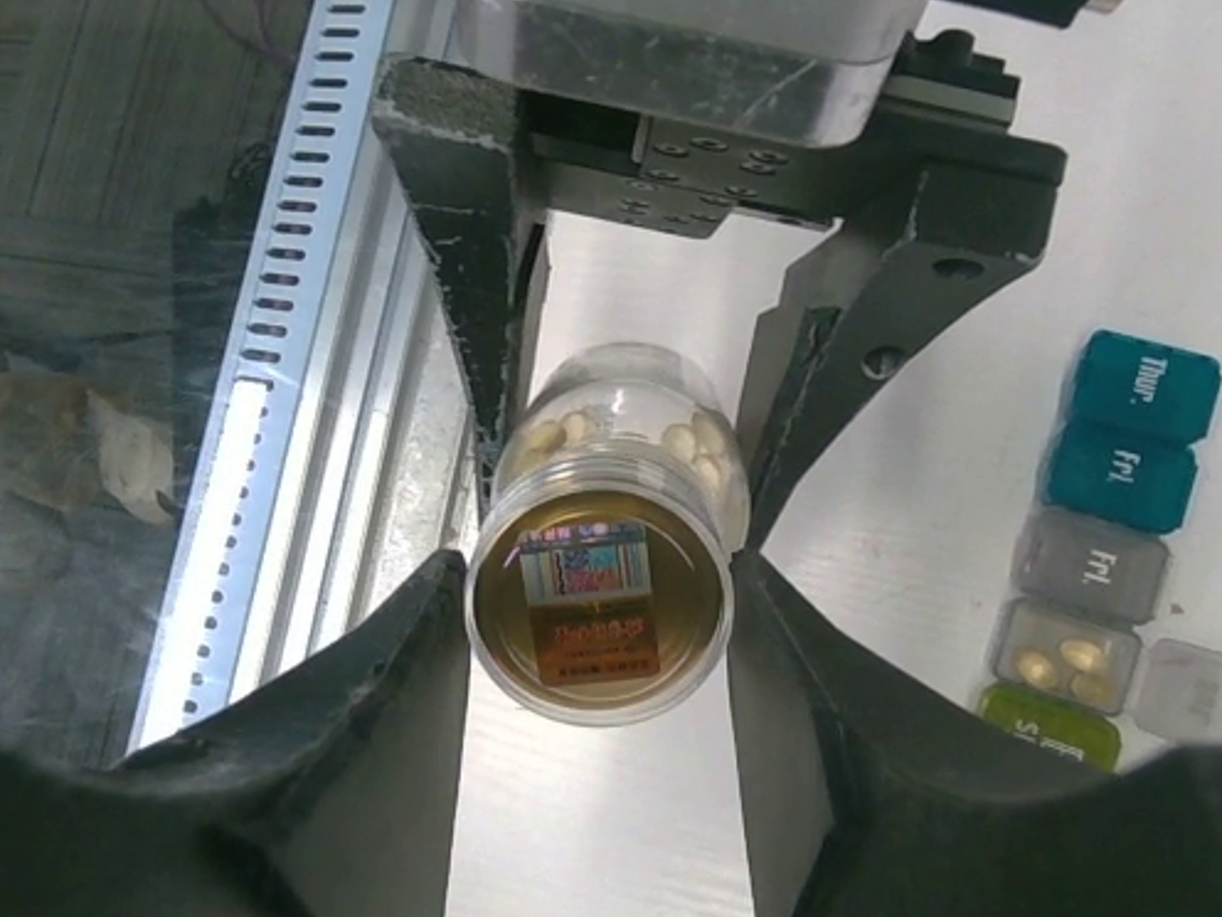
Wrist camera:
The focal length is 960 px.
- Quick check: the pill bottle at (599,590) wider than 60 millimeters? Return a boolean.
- false
